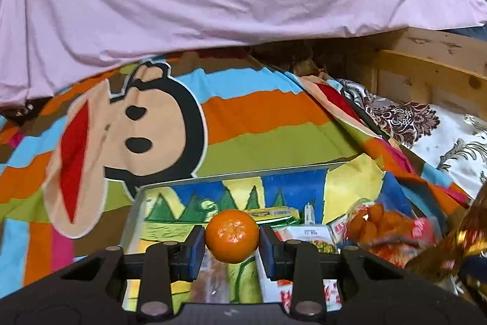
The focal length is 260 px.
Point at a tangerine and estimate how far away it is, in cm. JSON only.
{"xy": [232, 236], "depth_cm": 14.2}
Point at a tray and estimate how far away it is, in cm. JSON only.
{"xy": [301, 169], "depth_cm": 36.2}
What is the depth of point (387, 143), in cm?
36.6
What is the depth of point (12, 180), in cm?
35.2
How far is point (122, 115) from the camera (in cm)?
43.2
